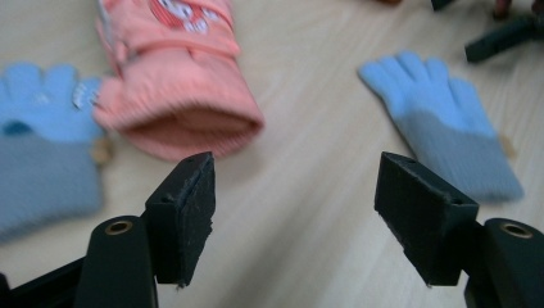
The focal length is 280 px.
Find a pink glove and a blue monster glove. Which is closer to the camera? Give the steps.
Pink glove: pixel (176, 102), depth: about 13.7 cm
Blue monster glove: pixel (50, 130), depth: about 16.8 cm
Depths: 13.7 < 16.8
Answer: pink glove
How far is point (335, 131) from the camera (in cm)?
19.8
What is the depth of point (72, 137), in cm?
16.7
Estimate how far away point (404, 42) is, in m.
0.255
